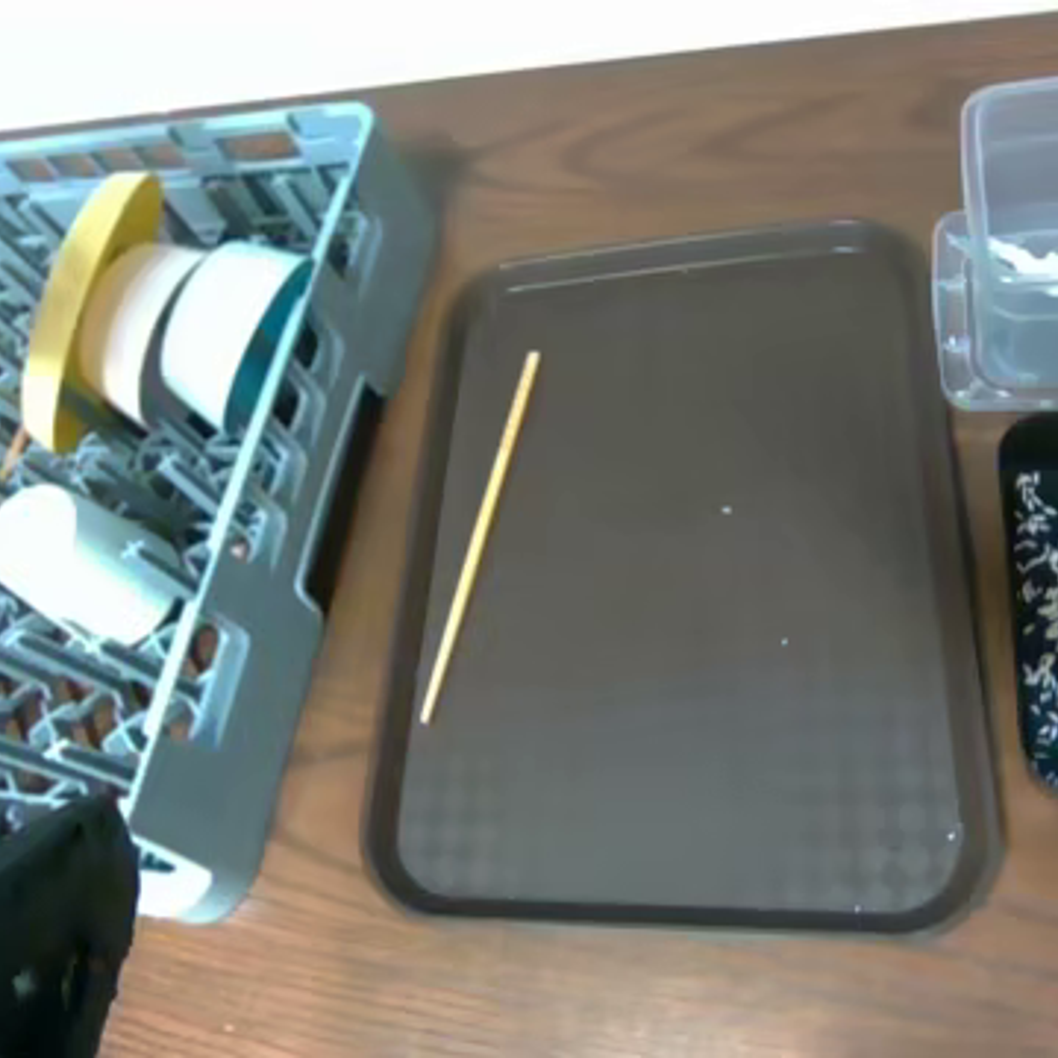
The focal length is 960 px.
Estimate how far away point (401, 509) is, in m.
0.580
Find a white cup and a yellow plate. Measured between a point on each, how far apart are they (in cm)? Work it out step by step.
White cup: at (54, 542), depth ≈ 49.5 cm
Yellow plate: at (119, 216), depth ≈ 54.0 cm
Difference across the image ≈ 18.5 cm
Depth difference = 54.0 - 49.5 = 4.5 cm
Total distance = sqrt(difference across the image^2 + depth difference^2) = sqrt(18.5^2 + 4.5^2) = 19.0 cm
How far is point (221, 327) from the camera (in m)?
0.520
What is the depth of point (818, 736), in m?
0.457
